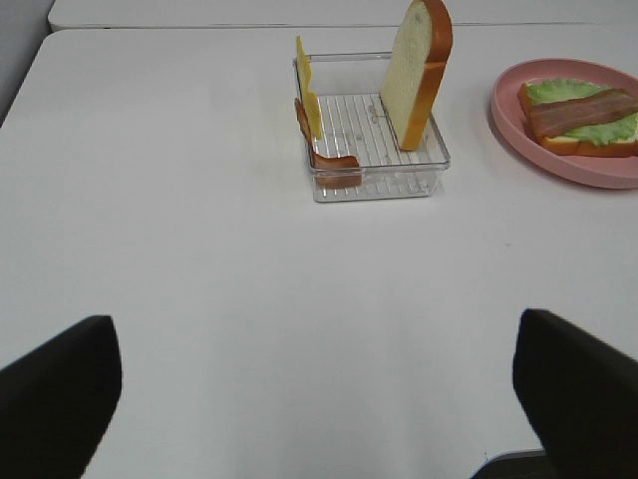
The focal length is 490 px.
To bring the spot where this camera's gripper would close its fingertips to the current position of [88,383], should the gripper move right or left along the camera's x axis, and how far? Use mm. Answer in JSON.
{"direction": "left", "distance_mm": 48}

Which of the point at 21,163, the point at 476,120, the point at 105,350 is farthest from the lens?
the point at 476,120

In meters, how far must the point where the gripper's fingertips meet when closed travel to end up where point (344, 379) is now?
0.261

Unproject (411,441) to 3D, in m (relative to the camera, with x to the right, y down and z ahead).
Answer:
(0.065, 0.153, 0.340)

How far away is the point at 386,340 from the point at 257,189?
198mm

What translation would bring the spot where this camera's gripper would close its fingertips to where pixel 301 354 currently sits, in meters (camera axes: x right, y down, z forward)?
(-0.012, 0.073, 0.257)

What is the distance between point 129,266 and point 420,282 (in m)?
0.250

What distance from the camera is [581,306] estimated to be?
1.369 ft

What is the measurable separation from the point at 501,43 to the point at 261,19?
33.8cm

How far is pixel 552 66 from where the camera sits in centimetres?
61.3

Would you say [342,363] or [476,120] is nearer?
[342,363]

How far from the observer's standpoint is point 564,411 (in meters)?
0.101

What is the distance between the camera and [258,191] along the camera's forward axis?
19.25 inches

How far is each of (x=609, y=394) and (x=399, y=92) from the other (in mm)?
473

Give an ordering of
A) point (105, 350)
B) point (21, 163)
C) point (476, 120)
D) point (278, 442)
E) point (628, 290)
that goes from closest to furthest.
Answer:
point (105, 350) < point (278, 442) < point (628, 290) < point (21, 163) < point (476, 120)

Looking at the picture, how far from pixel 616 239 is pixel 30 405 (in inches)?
19.88

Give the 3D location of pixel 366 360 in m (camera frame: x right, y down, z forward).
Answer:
(0.038, 0.109, 0.377)

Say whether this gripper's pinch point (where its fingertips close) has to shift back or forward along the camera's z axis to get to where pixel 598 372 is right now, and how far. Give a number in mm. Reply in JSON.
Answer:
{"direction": "back", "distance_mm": 30}

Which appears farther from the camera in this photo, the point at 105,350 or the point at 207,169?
the point at 207,169

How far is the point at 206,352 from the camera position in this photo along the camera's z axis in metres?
0.376

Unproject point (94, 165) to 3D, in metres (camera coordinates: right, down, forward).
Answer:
(-0.225, -0.053, 0.501)

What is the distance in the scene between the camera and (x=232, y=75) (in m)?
0.614

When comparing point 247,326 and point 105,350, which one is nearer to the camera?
point 105,350

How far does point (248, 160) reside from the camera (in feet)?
1.695

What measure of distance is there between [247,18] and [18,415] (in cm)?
69.8

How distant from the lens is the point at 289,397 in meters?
0.355

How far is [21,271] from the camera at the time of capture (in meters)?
0.415
